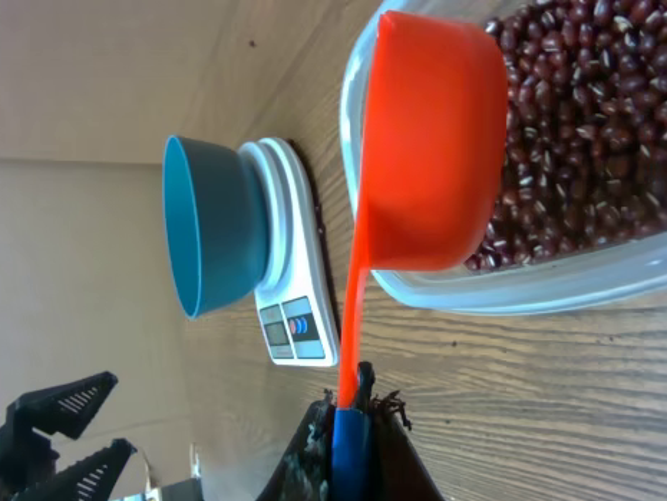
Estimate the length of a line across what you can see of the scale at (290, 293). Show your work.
Real span: about 21.2 cm
Opposite edges: (264, 138), (305, 365)
Apparent span = sqrt((305 - 264)^2 + (365 - 138)^2) = 231 px
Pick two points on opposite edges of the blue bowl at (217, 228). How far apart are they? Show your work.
Real span: about 13.7 cm
Opposite edges: (205, 142), (227, 303)
Apparent span = sqrt((227 - 205)^2 + (303 - 142)^2) = 162 px
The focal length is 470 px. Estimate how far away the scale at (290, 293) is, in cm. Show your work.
Depth = focal length * real span / apparent span = 470 * 21.2 / 231 = 43.1 cm
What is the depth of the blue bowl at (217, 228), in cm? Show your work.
Depth = focal length * real span / apparent span = 470 * 13.7 / 162 = 39.7 cm
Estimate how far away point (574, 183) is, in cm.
15.2
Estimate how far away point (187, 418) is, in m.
1.13
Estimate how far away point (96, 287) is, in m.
1.05
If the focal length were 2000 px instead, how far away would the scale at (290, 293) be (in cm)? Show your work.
Depth = focal length * real span / apparent span = 2000 * 21.2 / 231 = 183.5 cm
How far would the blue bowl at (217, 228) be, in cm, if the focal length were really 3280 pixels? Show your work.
Depth = focal length * real span / apparent span = 3280 * 13.7 / 162 = 277.4 cm
